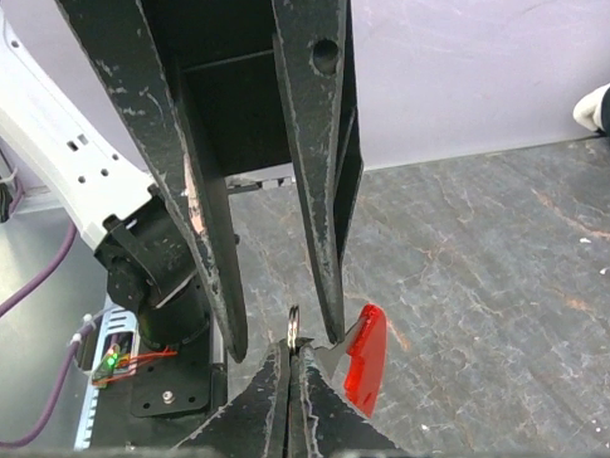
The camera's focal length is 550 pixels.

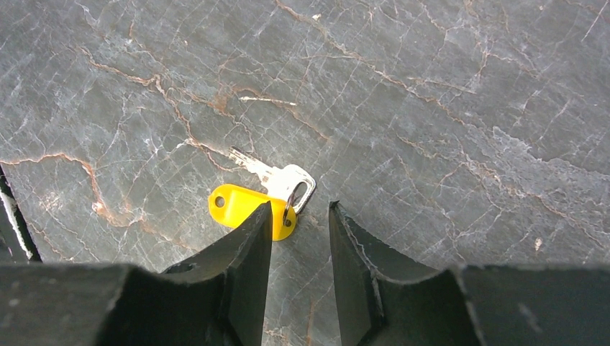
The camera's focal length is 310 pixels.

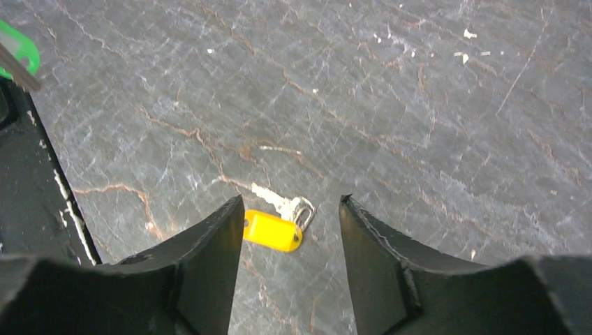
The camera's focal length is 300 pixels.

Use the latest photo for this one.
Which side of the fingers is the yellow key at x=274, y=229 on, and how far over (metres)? 0.013 meters left
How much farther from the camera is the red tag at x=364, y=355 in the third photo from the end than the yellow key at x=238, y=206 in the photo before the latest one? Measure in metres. 0.029 meters
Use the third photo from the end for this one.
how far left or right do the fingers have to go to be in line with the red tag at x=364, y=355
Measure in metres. 0.026 meters right
